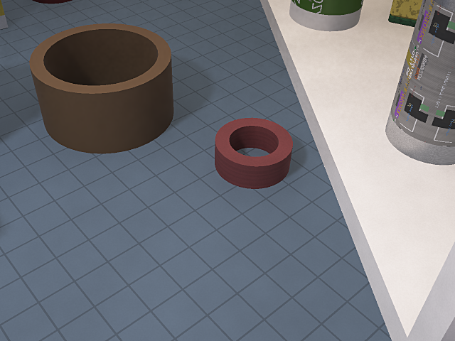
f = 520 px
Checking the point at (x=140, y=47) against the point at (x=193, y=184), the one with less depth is the point at (x=193, y=184).
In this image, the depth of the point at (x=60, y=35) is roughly 37.2 cm.
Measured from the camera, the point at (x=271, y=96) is 40.9 cm away.
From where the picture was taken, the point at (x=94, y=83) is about 40.8 cm away.
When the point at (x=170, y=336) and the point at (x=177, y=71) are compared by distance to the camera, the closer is the point at (x=170, y=336).
